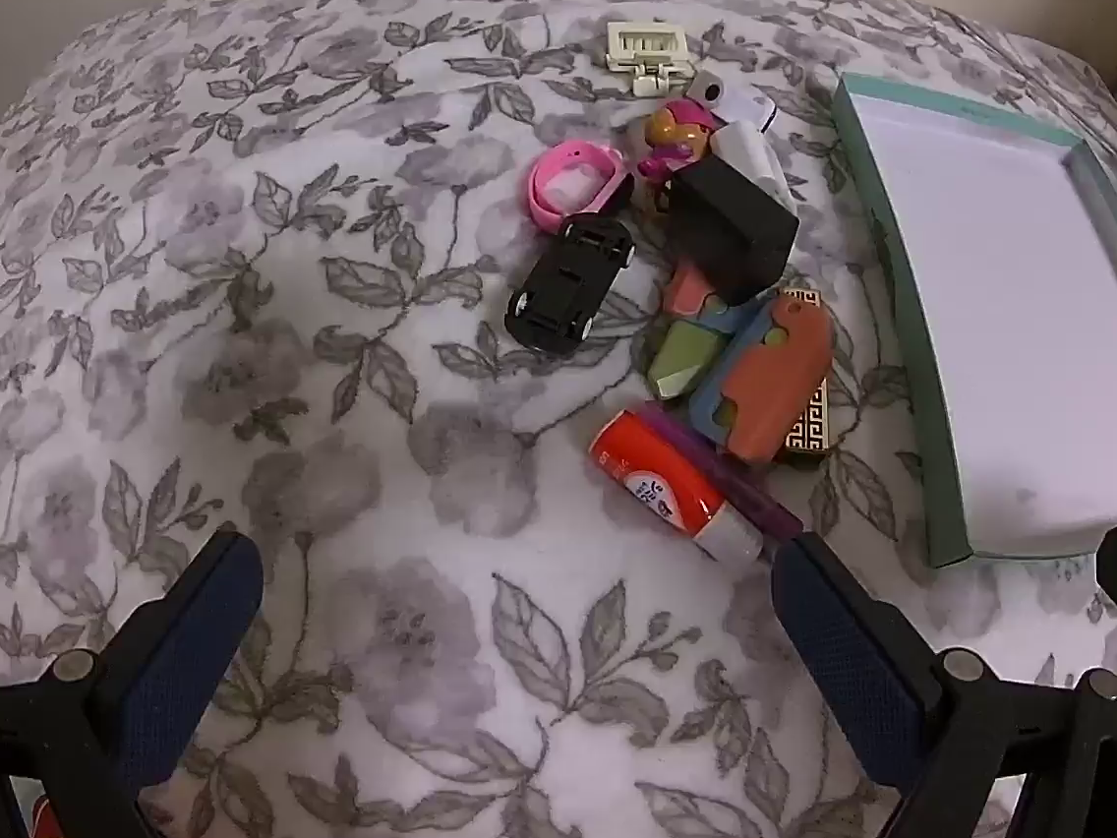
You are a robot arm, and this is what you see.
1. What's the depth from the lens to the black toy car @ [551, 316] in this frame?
Approximately 9.7 in.
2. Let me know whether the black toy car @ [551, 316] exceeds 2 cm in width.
Yep.
